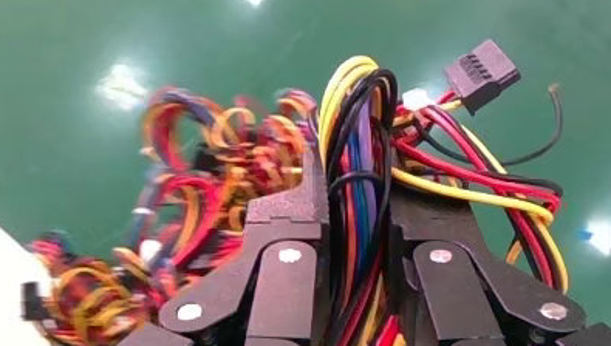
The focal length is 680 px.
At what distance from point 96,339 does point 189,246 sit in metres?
0.082

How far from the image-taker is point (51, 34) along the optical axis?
1953mm

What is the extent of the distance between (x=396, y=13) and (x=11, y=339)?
7.794 ft

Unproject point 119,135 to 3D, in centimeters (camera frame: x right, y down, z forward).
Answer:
(-50.4, -10.4, 183.5)

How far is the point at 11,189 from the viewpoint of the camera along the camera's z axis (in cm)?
160.3

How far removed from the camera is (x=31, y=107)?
5.799ft

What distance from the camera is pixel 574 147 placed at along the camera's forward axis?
2.767m

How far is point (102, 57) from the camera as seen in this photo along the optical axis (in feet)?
6.491

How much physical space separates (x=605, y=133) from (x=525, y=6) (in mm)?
817

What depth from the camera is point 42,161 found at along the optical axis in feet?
5.526

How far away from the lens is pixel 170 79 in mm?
2044

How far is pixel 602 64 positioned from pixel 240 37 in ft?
6.538

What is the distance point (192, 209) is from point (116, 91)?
1565 millimetres

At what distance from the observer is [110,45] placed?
202.4 cm

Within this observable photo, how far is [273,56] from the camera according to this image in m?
2.310

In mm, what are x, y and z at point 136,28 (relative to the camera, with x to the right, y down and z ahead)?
(-529, -455, 2115)

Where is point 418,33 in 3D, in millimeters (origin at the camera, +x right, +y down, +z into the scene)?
(471, -584, 2797)
